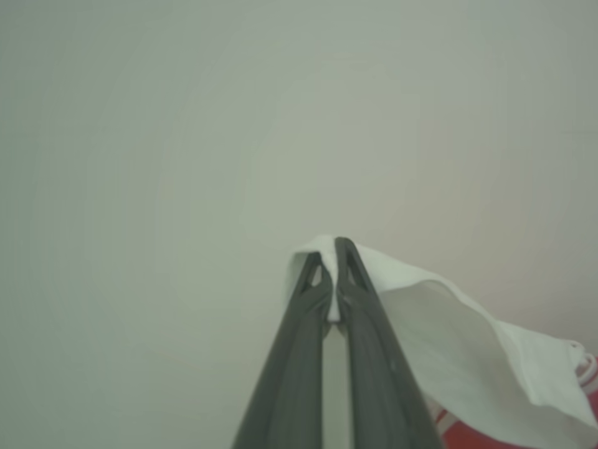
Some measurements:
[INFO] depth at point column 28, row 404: 24.4 cm
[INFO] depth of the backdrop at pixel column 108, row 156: 27.7 cm
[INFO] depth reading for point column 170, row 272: 26.7 cm
